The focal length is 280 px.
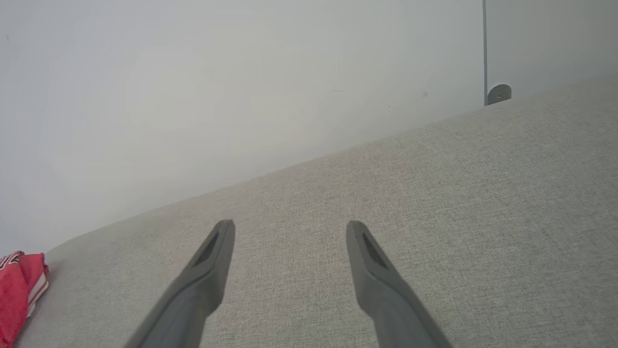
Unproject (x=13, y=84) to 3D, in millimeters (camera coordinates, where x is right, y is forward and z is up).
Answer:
(-586, 503, 179)

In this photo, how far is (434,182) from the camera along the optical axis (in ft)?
0.887

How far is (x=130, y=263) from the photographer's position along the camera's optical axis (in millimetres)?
347

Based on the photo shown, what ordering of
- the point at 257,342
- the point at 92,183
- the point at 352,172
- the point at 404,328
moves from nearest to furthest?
1. the point at 404,328
2. the point at 257,342
3. the point at 352,172
4. the point at 92,183

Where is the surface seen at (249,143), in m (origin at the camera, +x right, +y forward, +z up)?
(-0.125, 0.588, 0.063)

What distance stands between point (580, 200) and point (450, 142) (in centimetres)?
12.5

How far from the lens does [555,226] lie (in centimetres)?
20.0

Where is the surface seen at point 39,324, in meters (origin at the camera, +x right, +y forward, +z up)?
(-0.339, 0.319, -0.191)

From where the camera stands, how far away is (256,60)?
1.643ft

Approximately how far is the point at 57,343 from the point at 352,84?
555 millimetres

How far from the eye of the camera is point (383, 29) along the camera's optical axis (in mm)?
480

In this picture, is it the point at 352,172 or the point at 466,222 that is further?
the point at 352,172

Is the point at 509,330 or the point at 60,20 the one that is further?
the point at 60,20

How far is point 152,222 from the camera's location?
1.372ft

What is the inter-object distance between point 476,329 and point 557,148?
7.38 inches

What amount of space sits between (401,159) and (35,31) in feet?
2.138

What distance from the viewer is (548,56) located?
54.3cm

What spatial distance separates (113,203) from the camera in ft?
2.202

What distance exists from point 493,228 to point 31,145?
2.783ft

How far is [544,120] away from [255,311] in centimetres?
32.9

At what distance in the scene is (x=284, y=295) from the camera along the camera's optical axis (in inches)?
8.85

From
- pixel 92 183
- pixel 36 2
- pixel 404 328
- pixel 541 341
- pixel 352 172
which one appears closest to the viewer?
pixel 404 328
